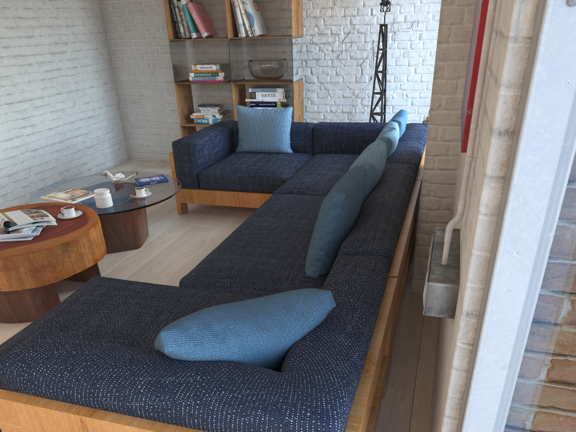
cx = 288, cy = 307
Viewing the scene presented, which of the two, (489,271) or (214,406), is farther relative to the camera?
(214,406)

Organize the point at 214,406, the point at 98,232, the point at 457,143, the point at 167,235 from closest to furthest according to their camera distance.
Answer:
the point at 214,406 < the point at 457,143 < the point at 98,232 < the point at 167,235

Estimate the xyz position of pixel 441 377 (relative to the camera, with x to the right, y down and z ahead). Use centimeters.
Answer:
(49, 22, 157)

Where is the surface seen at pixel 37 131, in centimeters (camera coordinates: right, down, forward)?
(-245, -172, 480)

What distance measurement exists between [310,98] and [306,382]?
470cm

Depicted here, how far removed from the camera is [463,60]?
7.64 ft

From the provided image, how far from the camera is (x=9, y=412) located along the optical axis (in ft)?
4.68

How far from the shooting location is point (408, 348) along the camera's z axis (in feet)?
8.13

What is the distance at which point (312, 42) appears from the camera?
5.00m

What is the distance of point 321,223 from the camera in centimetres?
215

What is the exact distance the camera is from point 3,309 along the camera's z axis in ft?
9.07

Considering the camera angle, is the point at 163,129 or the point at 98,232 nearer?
the point at 98,232

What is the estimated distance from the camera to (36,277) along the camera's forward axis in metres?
2.63

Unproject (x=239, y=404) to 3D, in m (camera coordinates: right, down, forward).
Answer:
(-0.12, 0.24, 1.21)

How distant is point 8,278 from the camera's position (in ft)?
8.49

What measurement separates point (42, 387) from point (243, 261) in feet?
4.04

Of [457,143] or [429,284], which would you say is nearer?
[429,284]

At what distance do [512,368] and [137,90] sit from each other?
597 centimetres

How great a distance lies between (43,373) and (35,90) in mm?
4406

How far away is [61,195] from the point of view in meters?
3.52

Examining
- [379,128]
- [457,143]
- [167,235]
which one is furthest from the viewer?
[379,128]

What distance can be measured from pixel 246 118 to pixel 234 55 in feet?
3.44

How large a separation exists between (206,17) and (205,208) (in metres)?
2.18
